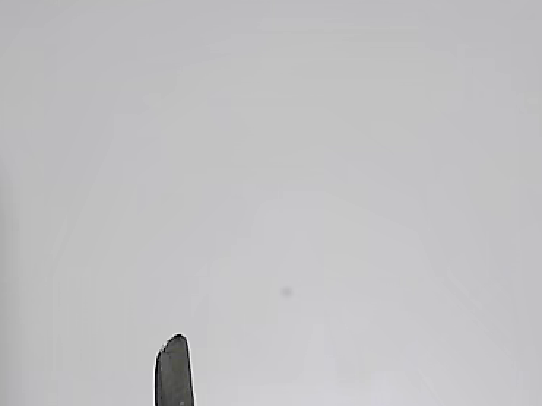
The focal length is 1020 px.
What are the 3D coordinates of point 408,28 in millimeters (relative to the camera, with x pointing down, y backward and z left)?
(-63, -352, -48)

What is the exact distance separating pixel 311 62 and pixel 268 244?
0.072m

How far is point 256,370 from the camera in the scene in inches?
11.62

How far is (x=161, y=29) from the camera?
1.189 feet

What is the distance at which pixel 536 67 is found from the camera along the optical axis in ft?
1.113

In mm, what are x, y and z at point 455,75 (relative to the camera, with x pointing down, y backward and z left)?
(-44, -341, -63)

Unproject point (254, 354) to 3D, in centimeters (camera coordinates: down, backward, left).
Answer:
(4.5, -29.8, 0.5)

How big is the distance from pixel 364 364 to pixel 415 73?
107 mm

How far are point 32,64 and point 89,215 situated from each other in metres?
0.072

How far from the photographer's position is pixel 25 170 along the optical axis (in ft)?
1.111

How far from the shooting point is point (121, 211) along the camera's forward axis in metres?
0.326

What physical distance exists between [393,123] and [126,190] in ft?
0.298

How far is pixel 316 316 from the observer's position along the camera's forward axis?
0.302 m

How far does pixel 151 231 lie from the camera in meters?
0.322

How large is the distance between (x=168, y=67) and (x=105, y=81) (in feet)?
0.076

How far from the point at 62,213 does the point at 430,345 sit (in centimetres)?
12.7

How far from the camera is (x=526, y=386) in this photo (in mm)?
284

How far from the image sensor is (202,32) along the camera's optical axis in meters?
0.360
